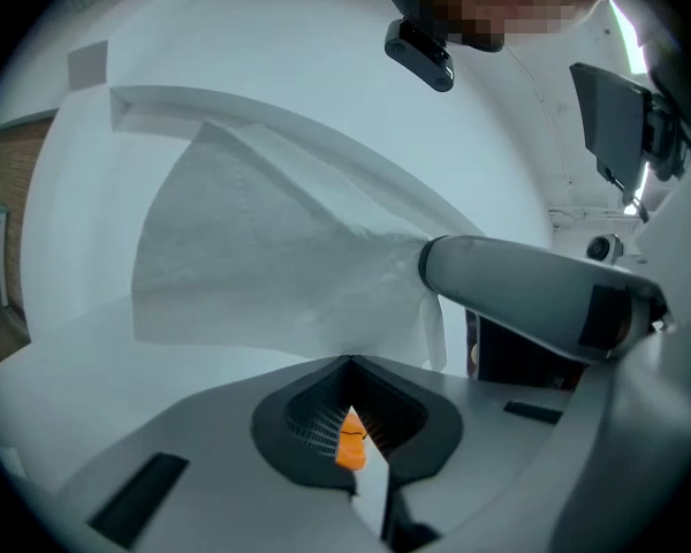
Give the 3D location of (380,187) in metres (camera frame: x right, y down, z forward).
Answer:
(0.176, -0.449, 0.801)

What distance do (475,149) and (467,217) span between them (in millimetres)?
516

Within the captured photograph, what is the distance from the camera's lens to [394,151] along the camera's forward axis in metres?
0.62

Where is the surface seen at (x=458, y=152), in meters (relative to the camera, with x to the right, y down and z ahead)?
(0.659, -0.717, 0.763)

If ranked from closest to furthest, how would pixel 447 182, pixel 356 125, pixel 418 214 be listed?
pixel 356 125 → pixel 447 182 → pixel 418 214

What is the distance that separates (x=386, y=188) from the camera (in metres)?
0.81

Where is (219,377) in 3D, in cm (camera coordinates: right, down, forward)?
(-50.8, 41.1, 55.7)

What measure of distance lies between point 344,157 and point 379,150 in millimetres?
168

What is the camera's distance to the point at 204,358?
537mm

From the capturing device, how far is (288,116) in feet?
1.59

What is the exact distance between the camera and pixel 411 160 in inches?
26.06

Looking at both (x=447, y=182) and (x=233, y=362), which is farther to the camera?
(x=447, y=182)

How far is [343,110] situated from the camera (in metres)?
0.51

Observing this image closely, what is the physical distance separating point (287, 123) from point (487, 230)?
131.4 centimetres

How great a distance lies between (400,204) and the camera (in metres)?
0.86

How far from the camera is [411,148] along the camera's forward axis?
65.1 cm

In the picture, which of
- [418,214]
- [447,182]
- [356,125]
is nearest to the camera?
[356,125]

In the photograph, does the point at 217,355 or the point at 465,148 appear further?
the point at 465,148

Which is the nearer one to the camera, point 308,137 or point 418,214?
point 308,137

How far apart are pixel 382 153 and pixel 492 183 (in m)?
0.99

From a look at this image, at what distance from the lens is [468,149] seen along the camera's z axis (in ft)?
2.60

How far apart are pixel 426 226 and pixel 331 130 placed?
2.401 ft

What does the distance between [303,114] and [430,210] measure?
0.83m
